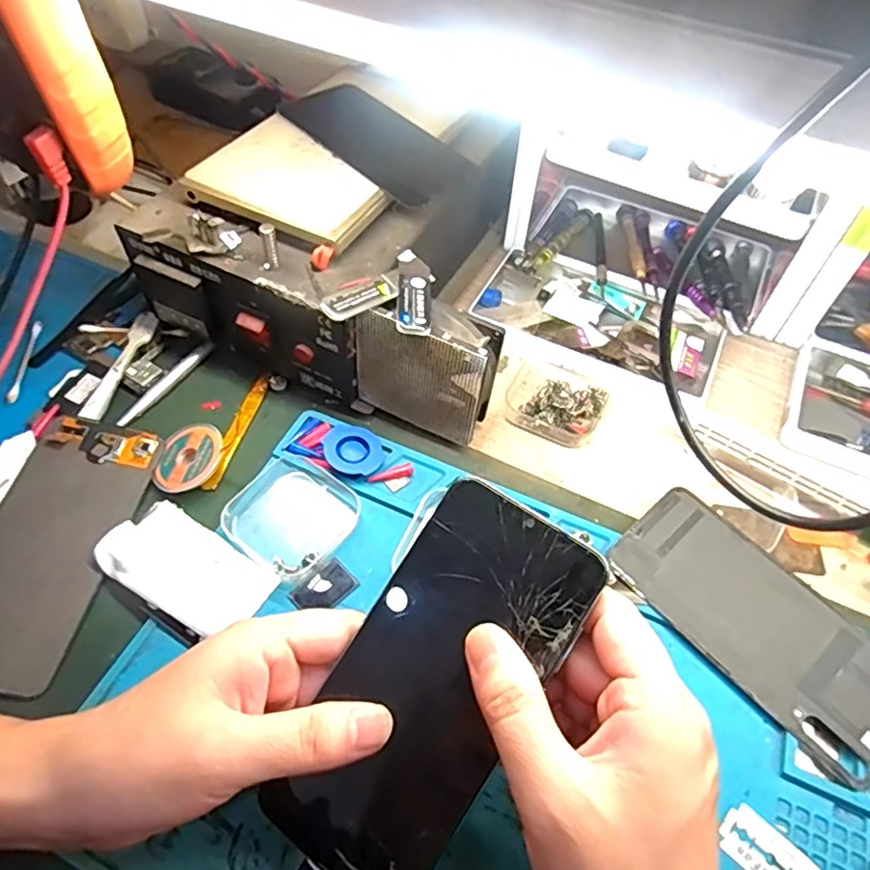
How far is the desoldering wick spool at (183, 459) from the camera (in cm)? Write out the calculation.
Edges: (155, 459), (220, 459)
True size ≈ 3.9 cm
Size in pixels = 220 - 155 = 65 px
Focal length ≈ 610 px
Depth = focal length · true size / size in pixels = 610 · 3.9 / 65 = 36.6 cm
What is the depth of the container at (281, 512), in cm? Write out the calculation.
Edges: (328, 473), (252, 560)
True size ≈ 6.7 cm
Size in pixels = √((328 - 252)² + (560 - 473)²) = 116 px
Depth = focal length · true size / size in pixels = 610 · 6.7 / 116 = 35.2 cm
